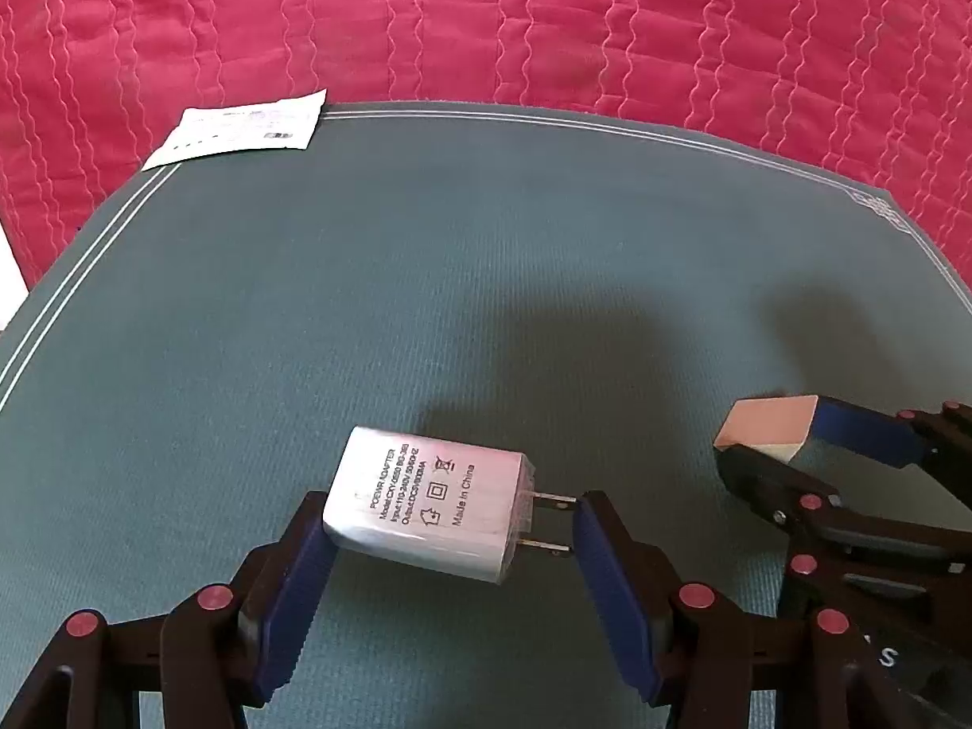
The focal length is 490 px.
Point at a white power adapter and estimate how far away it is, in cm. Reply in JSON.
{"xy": [449, 507], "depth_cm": 10.4}
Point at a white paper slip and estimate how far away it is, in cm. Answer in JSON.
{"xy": [286, 122], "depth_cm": 34.4}
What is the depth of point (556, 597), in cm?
13.3
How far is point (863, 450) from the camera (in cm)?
14.2
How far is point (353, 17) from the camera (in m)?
0.351
